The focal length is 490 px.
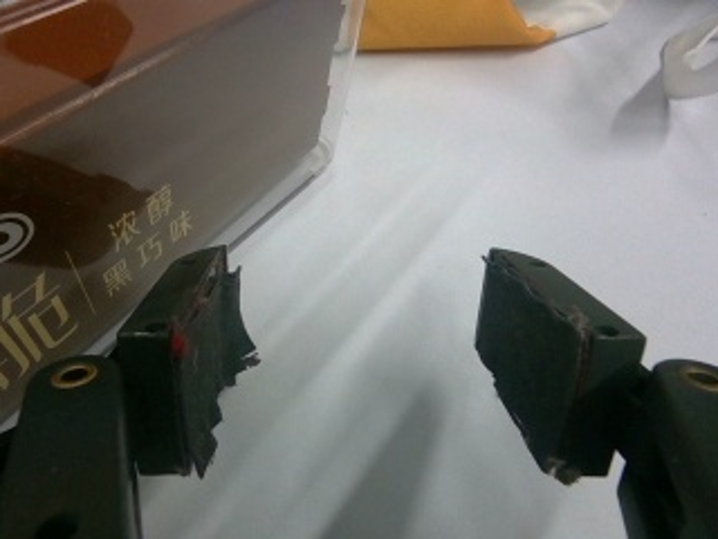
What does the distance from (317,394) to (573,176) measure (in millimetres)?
123

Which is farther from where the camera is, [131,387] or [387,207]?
[387,207]

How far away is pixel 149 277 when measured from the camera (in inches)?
3.91

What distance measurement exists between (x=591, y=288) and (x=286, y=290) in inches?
3.56

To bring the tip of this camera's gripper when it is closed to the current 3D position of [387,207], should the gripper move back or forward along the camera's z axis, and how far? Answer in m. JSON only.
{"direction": "forward", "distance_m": 0.039}

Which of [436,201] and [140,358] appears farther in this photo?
[436,201]

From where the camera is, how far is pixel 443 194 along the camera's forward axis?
0.161 meters

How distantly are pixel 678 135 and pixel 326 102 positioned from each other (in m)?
0.152

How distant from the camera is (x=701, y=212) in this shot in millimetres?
181

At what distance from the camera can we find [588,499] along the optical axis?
0.369 ft

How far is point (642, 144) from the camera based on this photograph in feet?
0.650

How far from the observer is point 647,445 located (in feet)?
0.220

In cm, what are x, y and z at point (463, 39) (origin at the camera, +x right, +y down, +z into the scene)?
(4.1, -9.3, 20.0)

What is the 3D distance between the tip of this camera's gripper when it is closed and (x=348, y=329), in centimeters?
1.4

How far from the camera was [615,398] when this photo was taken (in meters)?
0.072

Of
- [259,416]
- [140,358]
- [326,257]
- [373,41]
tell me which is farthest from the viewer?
[373,41]

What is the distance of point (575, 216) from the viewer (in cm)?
16.7

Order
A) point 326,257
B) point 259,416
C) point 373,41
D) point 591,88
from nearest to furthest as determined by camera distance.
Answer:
point 259,416 → point 326,257 → point 373,41 → point 591,88

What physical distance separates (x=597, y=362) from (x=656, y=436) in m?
0.011

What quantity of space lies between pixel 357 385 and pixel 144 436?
0.060 m

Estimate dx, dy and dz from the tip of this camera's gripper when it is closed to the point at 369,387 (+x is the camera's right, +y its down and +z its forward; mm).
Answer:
(4, 21, 4)

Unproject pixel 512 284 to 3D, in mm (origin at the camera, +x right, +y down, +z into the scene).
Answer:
(26, 3, 87)

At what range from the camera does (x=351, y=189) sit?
0.154 m

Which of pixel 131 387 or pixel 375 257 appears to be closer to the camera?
pixel 131 387

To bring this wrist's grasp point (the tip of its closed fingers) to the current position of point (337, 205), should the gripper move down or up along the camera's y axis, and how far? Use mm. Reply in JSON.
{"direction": "up", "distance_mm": 27}

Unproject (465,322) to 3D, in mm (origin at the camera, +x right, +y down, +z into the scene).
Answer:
(28, 14, 135)
